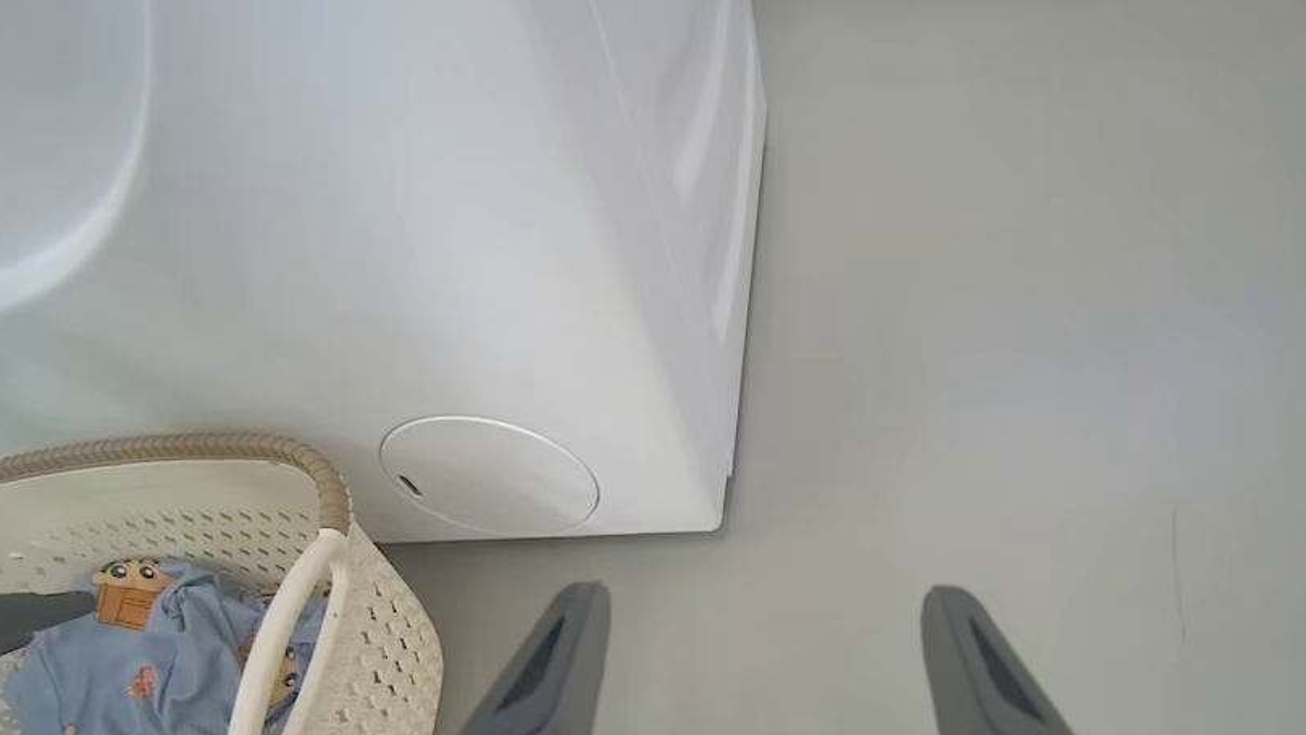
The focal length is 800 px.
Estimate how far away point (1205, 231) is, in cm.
51.4
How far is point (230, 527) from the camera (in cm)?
41.1
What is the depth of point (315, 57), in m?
0.219
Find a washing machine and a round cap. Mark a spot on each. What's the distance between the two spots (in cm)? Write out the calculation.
Washing machine: at (385, 172), depth ≈ 25.0 cm
Round cap: at (488, 472), depth ≈ 39.1 cm
Difference across the image ≈ 9.6 cm
Depth difference = 39.1 - 25.0 = 14.1 cm
Total distance = sqrt(difference across the image^2 + depth difference^2) = sqrt(9.6^2 + 14.1^2) = 17.1 cm
